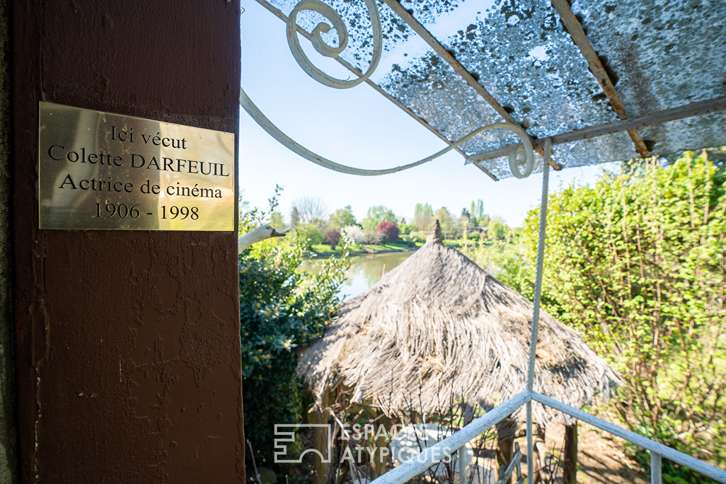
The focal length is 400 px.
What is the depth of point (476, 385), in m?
2.602
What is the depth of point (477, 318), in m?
2.949
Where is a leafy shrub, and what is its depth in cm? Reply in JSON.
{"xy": [278, 329], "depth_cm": 316.5}
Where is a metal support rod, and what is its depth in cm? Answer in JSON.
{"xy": [540, 266], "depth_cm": 163.9}
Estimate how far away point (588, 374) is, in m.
2.804
